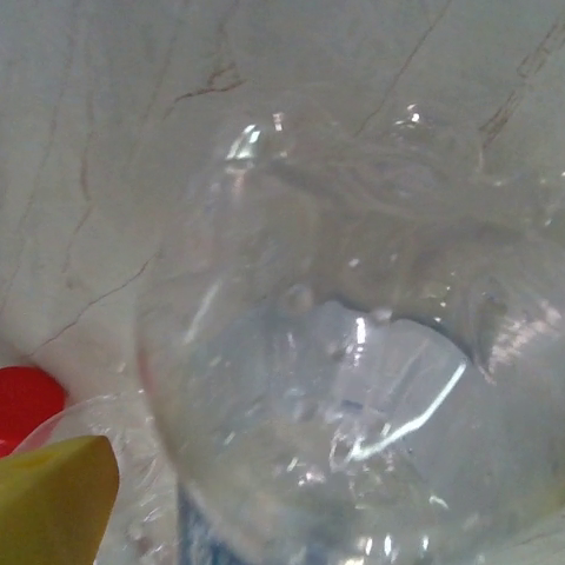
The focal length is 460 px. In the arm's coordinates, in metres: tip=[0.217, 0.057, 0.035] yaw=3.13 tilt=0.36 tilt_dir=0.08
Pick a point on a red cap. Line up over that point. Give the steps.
Red cap: pixel (7, 406)
Going straight down, the gripper lands at: (362, 420)
Gap right in the image: about -0.125 m
Gap up in the image: about -0.032 m, ignoring height (the point only appears above the landing spot because of the viewpoint)
Image right, in the arm's axes = (cos(yaw), sin(yaw)) = (cos(3.13), sin(3.13)) = (-1.000, 0.012)
Image up, in the arm's axes = (-sin(yaw), cos(yaw)) = (-0.012, -1.000)
Move = gap right * image right + gap up * image up = -0.125 * (-1.000, 0.012) + (-0.032) * (-0.012, -1.000) = (0.125, 0.030) m
Goal = tip + move = (0.217, 0.057) + (0.125, 0.030) = (0.342, 0.087) m
Distance to move = sqrt(0.125^2 + 0.030^2) = 0.129 m
Lined up before moving (within 0.02 m)? 0.129 >= 0.02, so no
